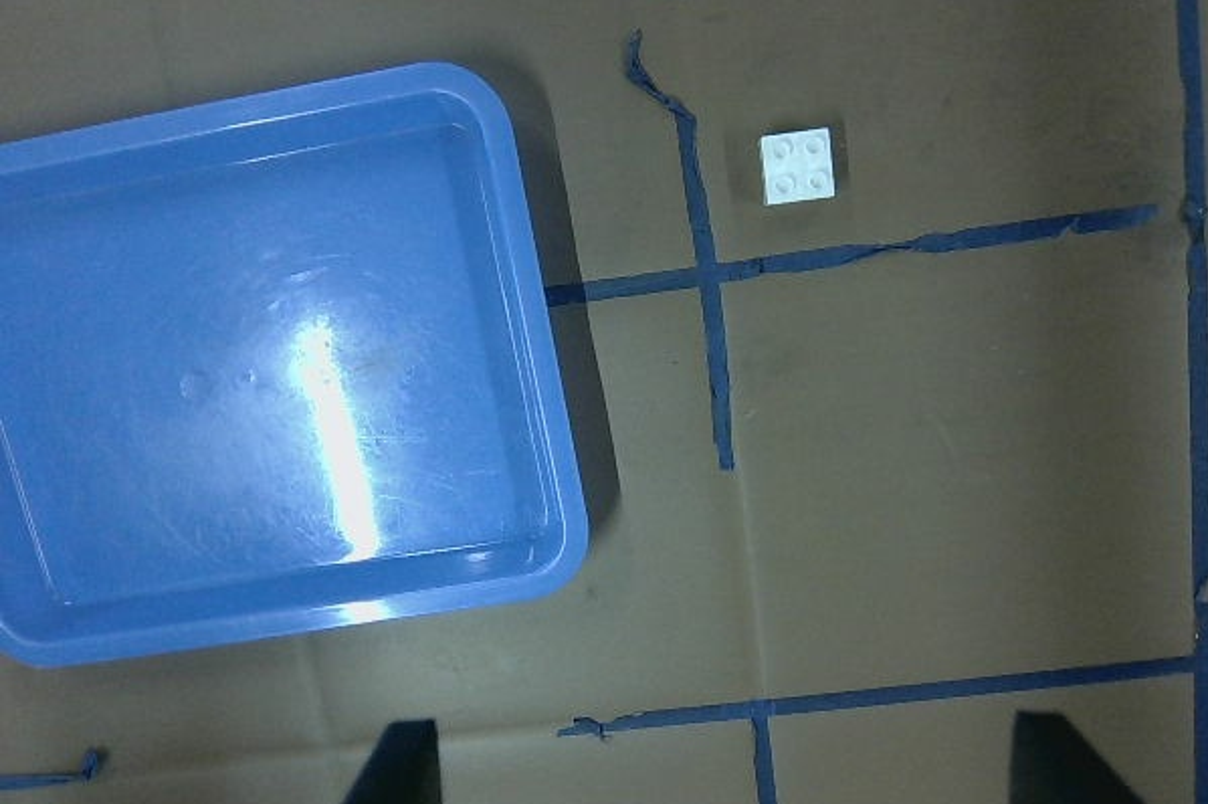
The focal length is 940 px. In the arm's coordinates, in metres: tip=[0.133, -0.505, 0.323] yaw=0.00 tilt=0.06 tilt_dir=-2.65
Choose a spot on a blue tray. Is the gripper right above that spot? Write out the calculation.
Blue tray: at (285, 409)
Where the gripper would land: (706, 423)
Error right in the picture ≈ -0.220 m
Error up in the picture ≈ 0.011 m
Picture right, in the arm's axes = (cos(yaw), sin(yaw)) = (cos(0.00), sin(0.00)) = (1.000, 0.000)
Picture up, in the arm's axes = (-sin(yaw), cos(yaw)) = (0.000, 1.000)
Move = error right × picture right + error up × picture up = -0.220 × (1.000, 0.000) + 0.011 × (0.000, 1.000) = (-0.220, 0.011) m
Target = tip + move = (0.133, -0.505) + (-0.220, 0.011) = (-0.087, -0.494) m
Length of the move = √((-0.220)² + 0.011²) = 0.220 m
Lined up (within 0.02 m)? 0.220 ≥ 0.02, so no
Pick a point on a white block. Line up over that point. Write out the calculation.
White block: at (796, 164)
Where the gripper would land: (706, 423)
Error right in the picture ≈ 0.043 m
Error up in the picture ≈ 0.125 m
Picture right, in the arm's axes = (cos(yaw), sin(yaw)) = (cos(0.00), sin(0.00)) = (1.000, 0.000)
Picture up, in the arm's axes = (-sin(yaw), cos(yaw)) = (0.000, 1.000)
Move = error right × picture right + error up × picture up = 0.043 × (1.000, 0.000) + 0.125 × (0.000, 1.000) = (0.043, 0.125) m
Target = tip + move = (0.133, -0.505) + (0.043, 0.125) = (0.176, -0.380) m
Length of the move = √(0.043² + 0.125²) = 0.132 m
Lined up already (within 0.02 m)? 0.132 ≥ 0.02, so no
